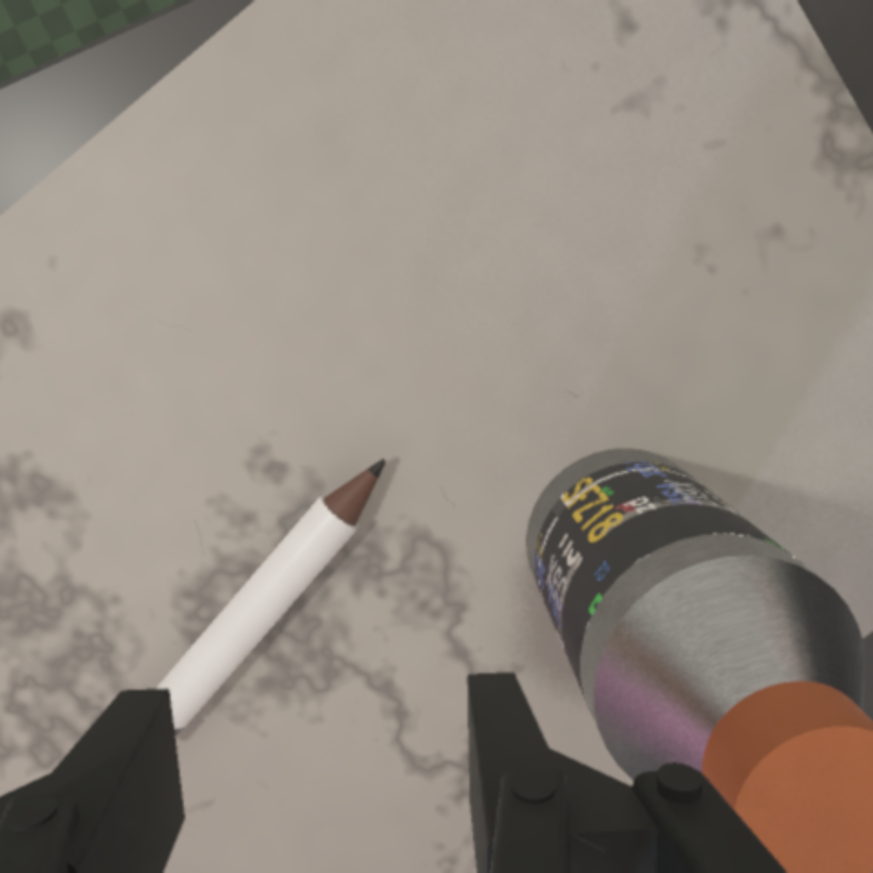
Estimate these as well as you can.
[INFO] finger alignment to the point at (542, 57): Right 1.9 inches, up 4.5 inches.
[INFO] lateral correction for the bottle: Right.
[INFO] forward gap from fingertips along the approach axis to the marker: 4.3 inches.
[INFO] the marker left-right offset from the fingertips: Left 1.1 inches.
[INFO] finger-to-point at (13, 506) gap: 6.2 inches.
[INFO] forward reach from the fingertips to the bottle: 1.1 inches.
